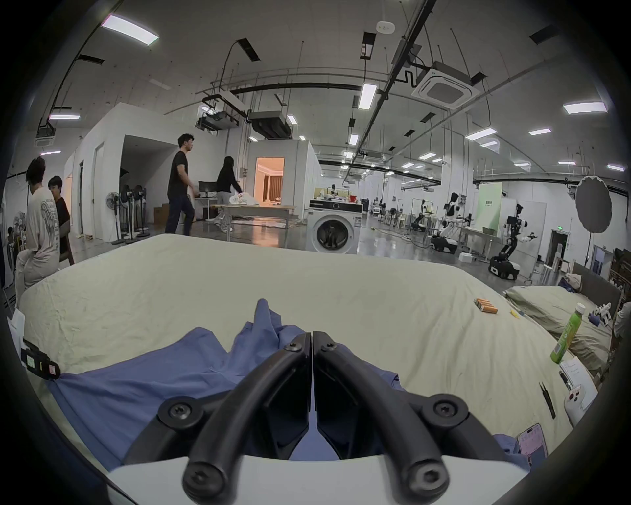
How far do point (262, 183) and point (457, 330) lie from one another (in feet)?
25.29

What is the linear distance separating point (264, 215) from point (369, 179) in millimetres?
6480

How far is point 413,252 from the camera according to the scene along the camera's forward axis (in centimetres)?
367.4

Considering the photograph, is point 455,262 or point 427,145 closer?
point 455,262

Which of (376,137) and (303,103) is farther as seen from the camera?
(376,137)

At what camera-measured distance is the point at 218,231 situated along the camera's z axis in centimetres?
395.5

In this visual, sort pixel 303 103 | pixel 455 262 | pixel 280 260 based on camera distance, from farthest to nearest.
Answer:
pixel 303 103 > pixel 455 262 > pixel 280 260

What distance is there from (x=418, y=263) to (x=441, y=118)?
840.2cm

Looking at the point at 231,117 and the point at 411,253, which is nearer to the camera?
the point at 411,253

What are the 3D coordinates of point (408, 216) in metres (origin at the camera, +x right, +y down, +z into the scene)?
(3.838, -1.493, 7.002)

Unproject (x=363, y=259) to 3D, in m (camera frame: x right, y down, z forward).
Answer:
(0.238, 0.034, 0.909)

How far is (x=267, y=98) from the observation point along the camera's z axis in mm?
5673

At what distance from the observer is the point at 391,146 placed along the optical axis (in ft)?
23.41

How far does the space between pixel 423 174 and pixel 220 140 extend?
27.432 feet

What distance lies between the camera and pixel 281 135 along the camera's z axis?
225.35 inches

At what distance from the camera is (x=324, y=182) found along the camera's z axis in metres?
7.63

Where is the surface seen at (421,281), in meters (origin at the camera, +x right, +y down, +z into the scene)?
(0.430, 0.116, 0.681)

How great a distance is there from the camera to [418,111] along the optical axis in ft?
17.18

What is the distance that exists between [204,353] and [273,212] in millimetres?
1833

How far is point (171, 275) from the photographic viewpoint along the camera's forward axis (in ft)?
1.72

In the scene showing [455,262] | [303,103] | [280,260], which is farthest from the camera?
[303,103]

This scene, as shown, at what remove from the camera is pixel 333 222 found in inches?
80.48

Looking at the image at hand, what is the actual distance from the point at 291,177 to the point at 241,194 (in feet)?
15.54
